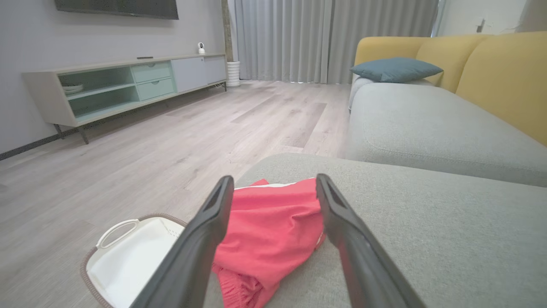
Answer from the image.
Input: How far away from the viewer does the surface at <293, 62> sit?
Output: 3.582 metres
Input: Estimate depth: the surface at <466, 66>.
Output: 1.225 metres
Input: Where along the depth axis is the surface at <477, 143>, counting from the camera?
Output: 0.555 metres
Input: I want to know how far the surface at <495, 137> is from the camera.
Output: 0.579 metres
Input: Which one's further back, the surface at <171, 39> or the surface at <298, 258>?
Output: The surface at <171, 39>
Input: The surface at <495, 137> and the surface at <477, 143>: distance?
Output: 0.089 metres
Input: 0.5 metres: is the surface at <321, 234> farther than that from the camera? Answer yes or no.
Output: No
